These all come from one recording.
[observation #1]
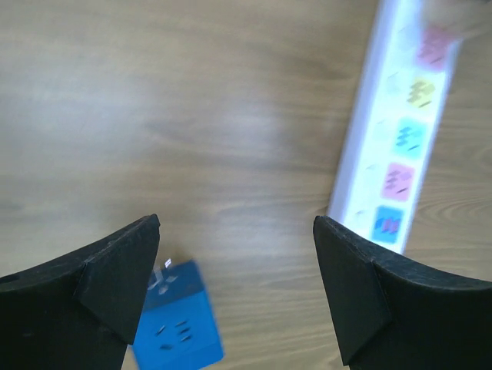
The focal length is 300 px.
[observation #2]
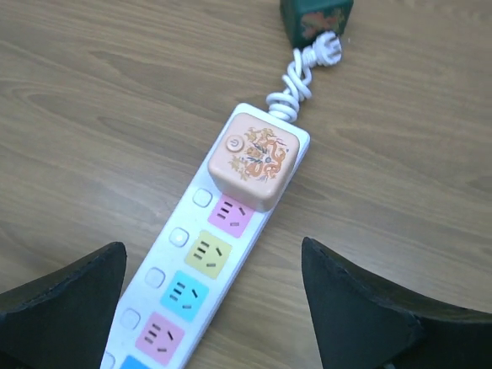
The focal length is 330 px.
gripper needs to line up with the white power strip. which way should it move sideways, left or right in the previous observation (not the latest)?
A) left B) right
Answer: B)
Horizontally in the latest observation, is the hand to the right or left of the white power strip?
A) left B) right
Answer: B)
